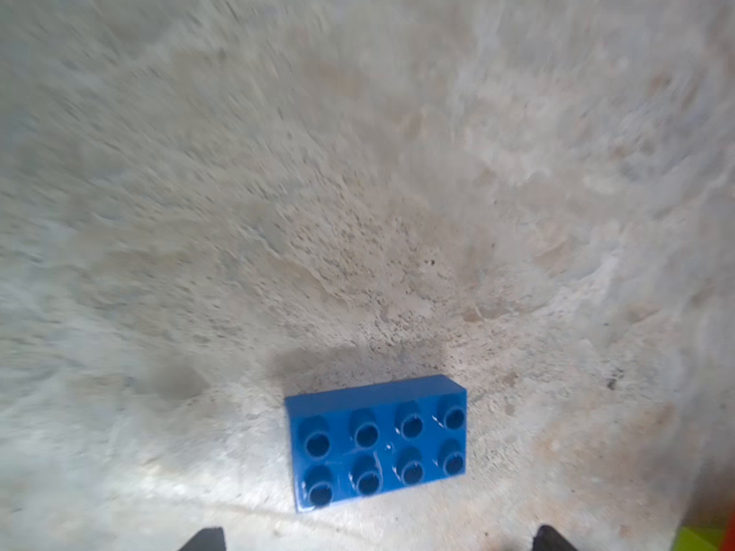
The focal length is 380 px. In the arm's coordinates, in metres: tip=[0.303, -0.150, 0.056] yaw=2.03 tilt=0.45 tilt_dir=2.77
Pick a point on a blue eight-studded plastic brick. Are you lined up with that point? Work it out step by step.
Blue eight-studded plastic brick: pixel (379, 444)
Where the gripper would land: (351, 484)
Error right in the image ≈ 0.010 m
Error up in the image ≈ 0.009 m
Image right, in the arm's axes = (cos(yaw), sin(yaw)) = (cos(2.03), sin(2.03)) = (-0.443, 0.896)
Image up, in the arm's axes = (-sin(yaw), cos(yaw)) = (-0.896, -0.443)
Move = error right × image right + error up × image up = 0.010 × (-0.443, 0.896) + 0.009 × (-0.896, -0.443) = (-0.012, 0.005) m
Goal = tip + move = (0.303, -0.150) + (-0.012, 0.005) = (0.291, -0.145) m
Length of the move = √((-0.012)² + 0.005²) = 0.013 m
Lined up (within 0.02 m)? 0.013 < 0.02, so yes
